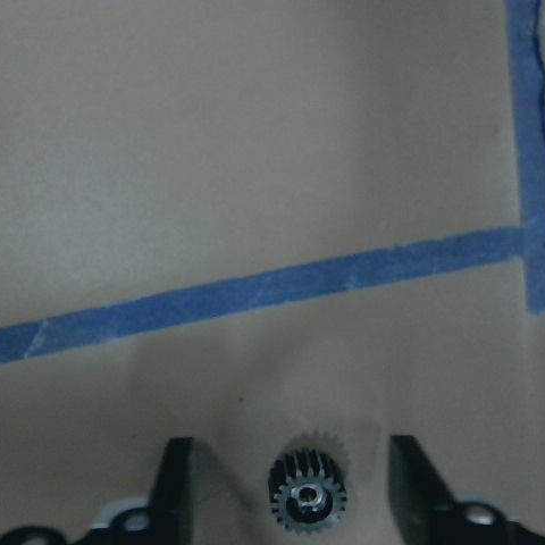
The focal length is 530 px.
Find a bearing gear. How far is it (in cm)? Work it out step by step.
Pixel: (308, 496)
Edges: (270, 501), (340, 482)
Size in the image = sqrt((340 - 270)^2 + (501 - 482)^2) = 73 px
Real size ≈ 2.2 cm
Depth = focal length * real size / size in the image = 530 * 2.2 / 73 = 16.0 cm
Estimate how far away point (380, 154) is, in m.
0.139
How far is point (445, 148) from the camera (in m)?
0.140
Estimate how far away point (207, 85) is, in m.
0.134
